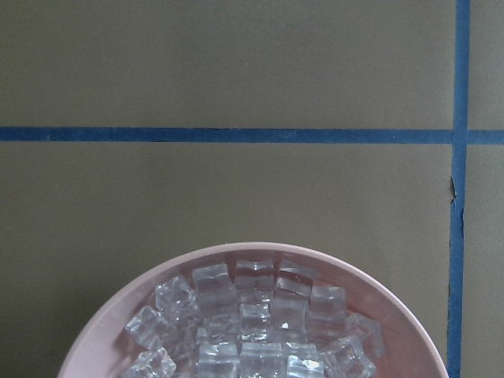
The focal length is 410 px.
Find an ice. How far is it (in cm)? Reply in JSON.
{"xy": [264, 365], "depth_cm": 24.1}
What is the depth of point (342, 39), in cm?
29.0
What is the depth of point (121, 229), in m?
0.292
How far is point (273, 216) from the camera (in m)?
0.295
